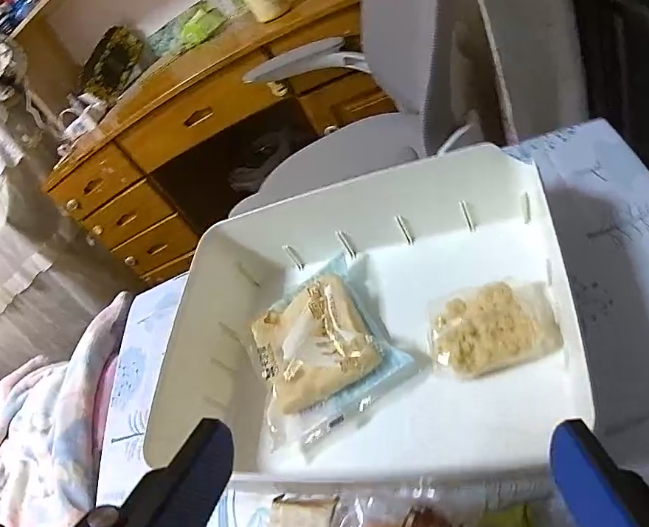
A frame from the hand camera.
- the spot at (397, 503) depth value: 0.28 m
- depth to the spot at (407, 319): 0.39 m
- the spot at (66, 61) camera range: 1.44 m
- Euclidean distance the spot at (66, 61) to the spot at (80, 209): 0.65 m
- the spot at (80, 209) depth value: 1.35 m
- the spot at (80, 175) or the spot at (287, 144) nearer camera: the spot at (80, 175)
